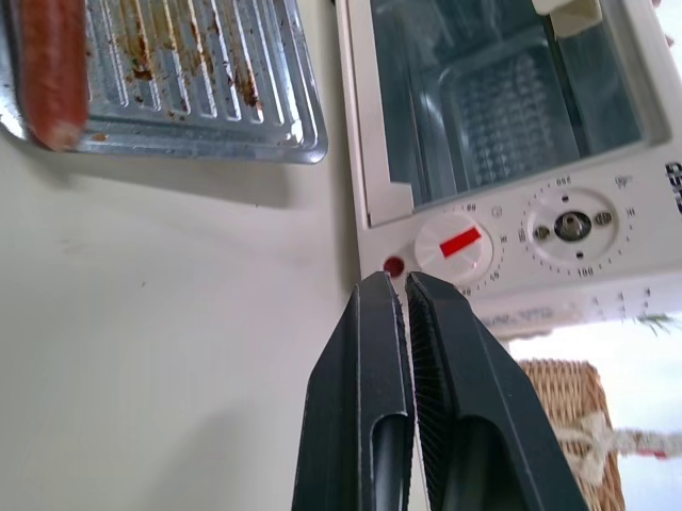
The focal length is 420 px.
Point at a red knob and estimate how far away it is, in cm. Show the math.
Location: (460, 243)
Edges: (419, 230), (489, 265)
Apparent size = √((489 - 419)² + (265 - 230)²) = 78 px
Real size ≈ 4.0 cm
Distance = focal length × real size / apparent size = 420 × 4.0 / 78 = 21.5 cm
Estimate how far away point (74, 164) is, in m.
0.143
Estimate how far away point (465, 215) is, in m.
0.222
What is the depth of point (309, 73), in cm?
25.1
